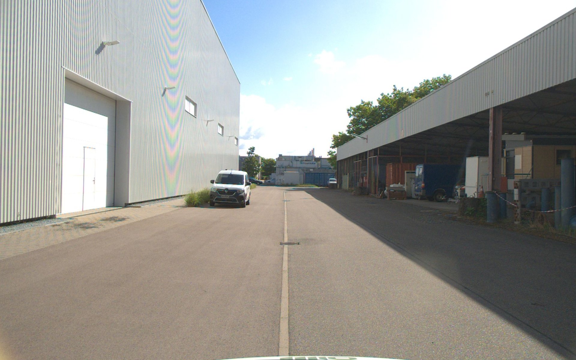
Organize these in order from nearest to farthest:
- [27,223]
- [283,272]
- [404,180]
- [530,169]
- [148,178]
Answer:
1. [283,272]
2. [27,223]
3. [530,169]
4. [148,178]
5. [404,180]

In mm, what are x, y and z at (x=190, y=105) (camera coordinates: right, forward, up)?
(-7372, 35094, 4929)

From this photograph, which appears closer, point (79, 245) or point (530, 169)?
point (79, 245)

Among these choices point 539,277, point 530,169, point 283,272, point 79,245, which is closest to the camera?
point 539,277

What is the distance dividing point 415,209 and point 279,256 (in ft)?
46.9

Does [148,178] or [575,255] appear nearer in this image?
[575,255]

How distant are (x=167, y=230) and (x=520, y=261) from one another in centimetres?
889

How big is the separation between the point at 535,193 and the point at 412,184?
18.2 meters

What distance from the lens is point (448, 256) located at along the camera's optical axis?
9355 millimetres

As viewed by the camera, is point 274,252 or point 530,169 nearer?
point 274,252

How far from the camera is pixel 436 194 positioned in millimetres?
30323

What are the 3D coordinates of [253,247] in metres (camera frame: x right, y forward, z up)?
(-0.88, 11.06, -1.54)

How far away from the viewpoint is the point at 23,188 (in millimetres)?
12545

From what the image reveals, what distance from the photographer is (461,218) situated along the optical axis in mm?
17323

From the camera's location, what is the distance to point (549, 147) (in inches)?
736

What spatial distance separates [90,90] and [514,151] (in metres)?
17.2

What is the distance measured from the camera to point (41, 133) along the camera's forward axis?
13.4 meters

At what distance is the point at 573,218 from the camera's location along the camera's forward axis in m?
13.4

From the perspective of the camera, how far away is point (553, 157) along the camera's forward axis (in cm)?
1869

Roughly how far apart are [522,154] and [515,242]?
9615mm

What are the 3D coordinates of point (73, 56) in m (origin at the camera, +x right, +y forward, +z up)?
(-6.93, 15.29, 3.63)

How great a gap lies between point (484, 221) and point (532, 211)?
151cm

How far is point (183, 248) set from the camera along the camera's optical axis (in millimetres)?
10429
